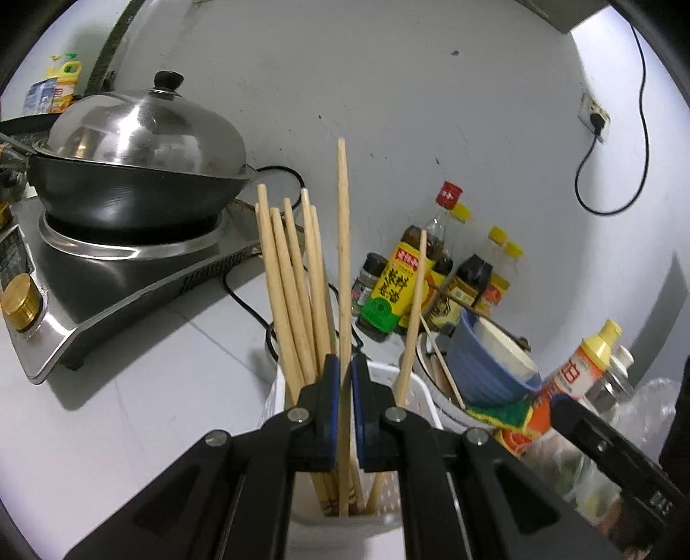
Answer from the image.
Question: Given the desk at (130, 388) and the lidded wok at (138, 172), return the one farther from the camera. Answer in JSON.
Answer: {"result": "desk"}

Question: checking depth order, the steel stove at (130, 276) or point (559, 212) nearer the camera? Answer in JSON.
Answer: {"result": "steel stove at (130, 276)"}

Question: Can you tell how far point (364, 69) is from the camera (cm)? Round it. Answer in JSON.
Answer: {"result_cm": 36}

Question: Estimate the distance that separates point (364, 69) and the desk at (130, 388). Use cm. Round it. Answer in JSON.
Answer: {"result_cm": 58}

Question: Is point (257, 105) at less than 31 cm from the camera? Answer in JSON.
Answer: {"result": false}

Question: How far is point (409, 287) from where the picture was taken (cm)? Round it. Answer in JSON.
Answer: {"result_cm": 37}

